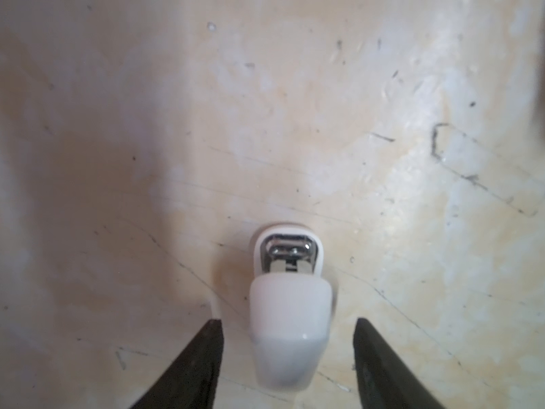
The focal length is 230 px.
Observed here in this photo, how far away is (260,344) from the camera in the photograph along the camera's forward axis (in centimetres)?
6.6

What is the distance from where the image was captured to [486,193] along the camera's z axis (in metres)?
0.085

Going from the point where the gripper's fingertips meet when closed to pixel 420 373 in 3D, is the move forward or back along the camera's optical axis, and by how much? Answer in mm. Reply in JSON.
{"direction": "forward", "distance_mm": 28}

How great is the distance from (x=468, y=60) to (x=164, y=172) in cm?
11.2

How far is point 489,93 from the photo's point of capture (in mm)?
73

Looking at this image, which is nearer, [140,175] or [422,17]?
[422,17]

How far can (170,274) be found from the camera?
0.354 ft

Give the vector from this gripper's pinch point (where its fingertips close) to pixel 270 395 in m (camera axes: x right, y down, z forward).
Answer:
(-0.006, 0.053, 0.039)

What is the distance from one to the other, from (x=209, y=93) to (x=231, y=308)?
89 mm

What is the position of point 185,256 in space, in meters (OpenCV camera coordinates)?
(-0.038, 0.021, 0.104)

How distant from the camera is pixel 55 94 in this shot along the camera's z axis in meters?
0.084

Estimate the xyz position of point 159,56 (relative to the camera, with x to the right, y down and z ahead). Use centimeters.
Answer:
(-3.7, -4.5, 7.7)

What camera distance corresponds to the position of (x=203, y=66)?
0.253 feet

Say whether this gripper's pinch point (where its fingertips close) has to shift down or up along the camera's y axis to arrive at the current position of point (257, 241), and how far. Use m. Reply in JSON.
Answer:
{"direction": "up", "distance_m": 0.035}

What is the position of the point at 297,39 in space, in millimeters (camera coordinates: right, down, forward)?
(8, -49, 72)

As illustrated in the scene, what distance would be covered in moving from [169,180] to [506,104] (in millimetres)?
125

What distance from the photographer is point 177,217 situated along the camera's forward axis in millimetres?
97

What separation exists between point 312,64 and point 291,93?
1.1cm

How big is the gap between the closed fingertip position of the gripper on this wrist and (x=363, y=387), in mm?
33

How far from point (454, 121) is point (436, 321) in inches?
3.50

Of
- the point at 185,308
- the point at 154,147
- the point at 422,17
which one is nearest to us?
the point at 422,17

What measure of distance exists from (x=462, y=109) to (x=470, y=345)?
11.3cm

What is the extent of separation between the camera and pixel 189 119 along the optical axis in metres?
0.083

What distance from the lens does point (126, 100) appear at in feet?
0.271

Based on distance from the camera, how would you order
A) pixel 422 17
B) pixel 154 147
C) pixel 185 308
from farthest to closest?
pixel 185 308
pixel 154 147
pixel 422 17

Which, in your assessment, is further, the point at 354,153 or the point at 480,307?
the point at 480,307
